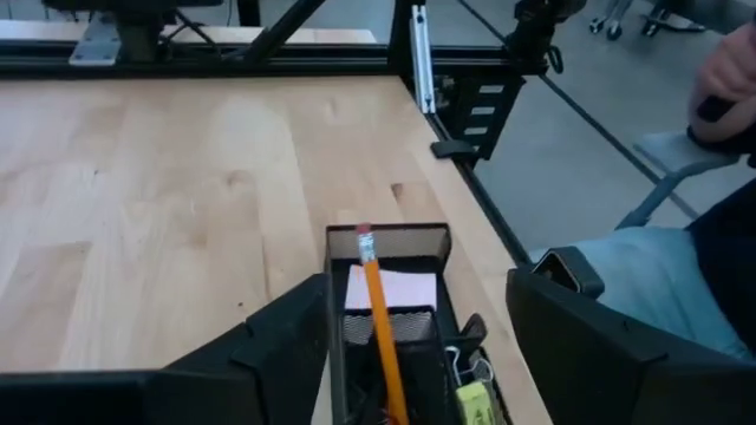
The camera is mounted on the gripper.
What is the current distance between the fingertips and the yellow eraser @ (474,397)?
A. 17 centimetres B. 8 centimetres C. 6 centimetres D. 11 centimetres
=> A.
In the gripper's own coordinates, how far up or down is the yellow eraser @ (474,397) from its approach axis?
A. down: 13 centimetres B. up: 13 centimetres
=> A.
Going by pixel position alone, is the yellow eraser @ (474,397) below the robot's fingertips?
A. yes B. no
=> A.
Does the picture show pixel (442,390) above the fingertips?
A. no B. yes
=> A.
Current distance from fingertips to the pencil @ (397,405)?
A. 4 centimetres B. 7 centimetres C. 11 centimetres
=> C.
